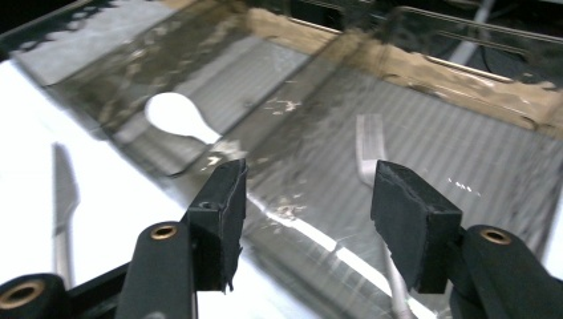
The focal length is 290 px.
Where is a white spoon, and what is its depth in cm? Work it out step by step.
Location: (175, 116)
Endpoints: (145, 105), (206, 123)
Apparent size = √((206 - 145)² + (123 - 105)²) = 64 px
Physical size ≈ 6.8 cm
Depth = focal length · physical size / apparent size = 290 · 6.8 / 64 = 30.8 cm
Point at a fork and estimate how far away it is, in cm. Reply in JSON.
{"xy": [369, 150], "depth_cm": 26.4}
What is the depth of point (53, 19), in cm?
35.4
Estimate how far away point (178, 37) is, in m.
0.33
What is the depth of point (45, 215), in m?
0.26
